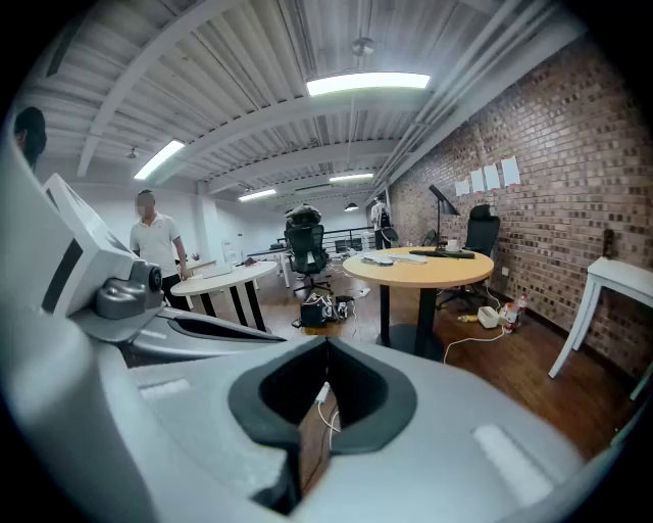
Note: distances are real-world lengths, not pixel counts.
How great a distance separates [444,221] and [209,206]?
579.4cm

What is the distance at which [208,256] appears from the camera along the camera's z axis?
3.681 meters

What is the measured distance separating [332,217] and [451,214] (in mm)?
4879

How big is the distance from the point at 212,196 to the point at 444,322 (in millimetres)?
5865

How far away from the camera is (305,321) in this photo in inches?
64.01

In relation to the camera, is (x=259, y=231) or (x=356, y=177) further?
(x=259, y=231)

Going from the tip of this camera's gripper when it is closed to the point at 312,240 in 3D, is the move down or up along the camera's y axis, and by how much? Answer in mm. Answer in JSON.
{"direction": "up", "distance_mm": 350}

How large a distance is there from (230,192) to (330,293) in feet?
16.353

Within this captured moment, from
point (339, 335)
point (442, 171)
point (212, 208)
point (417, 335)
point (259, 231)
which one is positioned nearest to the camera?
point (417, 335)

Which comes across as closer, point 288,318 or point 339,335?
point 339,335

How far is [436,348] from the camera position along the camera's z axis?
1.009m

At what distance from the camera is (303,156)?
321.0cm

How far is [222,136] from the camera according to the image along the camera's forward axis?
174.7 cm

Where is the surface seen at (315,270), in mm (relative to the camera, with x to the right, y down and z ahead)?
(-191, 126, 2255)

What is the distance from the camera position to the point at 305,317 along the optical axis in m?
1.618

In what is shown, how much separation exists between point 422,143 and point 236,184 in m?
4.640

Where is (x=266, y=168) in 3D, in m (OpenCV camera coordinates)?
(-1.534, -2.320, 3.324)

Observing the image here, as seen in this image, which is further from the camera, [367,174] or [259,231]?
[259,231]

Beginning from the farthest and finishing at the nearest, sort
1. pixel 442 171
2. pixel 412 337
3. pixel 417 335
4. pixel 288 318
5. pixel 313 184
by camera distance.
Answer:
pixel 313 184, pixel 442 171, pixel 288 318, pixel 412 337, pixel 417 335

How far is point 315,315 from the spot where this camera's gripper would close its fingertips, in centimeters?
157.7

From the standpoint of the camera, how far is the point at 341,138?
2901 millimetres

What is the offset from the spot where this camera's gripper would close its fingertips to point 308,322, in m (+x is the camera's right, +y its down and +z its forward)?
(-0.214, 0.614, 1.514)

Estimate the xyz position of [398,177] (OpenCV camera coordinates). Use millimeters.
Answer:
(2119, -2568, 4110)

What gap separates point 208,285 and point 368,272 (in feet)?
3.610

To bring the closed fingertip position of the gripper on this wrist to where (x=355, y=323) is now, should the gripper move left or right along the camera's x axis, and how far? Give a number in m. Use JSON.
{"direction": "right", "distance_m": 0.301}

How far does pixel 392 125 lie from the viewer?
2.395 m

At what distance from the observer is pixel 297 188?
515.4cm
